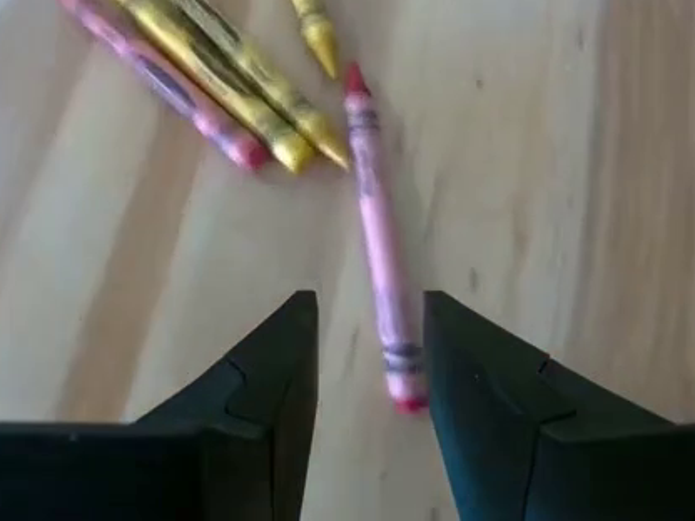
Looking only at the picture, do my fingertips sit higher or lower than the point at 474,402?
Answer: In the picture, the fingertips appear higher than the point at 474,402.
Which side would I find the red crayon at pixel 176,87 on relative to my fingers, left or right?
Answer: Confirmed: left.
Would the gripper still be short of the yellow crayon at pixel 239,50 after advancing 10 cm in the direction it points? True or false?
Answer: false
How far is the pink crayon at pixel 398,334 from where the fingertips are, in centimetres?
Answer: About 2.5 cm.
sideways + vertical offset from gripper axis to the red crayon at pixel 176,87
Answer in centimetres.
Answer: To line the gripper up with the red crayon at pixel 176,87 in its own frame, it should move 5.3 cm left and 3.9 cm up.
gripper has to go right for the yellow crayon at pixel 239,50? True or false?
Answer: false
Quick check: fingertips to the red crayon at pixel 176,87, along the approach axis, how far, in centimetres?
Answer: 6.3 cm ahead.
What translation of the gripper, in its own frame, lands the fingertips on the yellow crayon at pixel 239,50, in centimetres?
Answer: Move 3.5 cm left, 4.9 cm up and 6.7 cm forward.
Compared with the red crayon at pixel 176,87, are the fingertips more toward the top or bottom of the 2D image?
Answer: The fingertips are nearer the bottom of the 2D image than the red crayon at pixel 176,87.
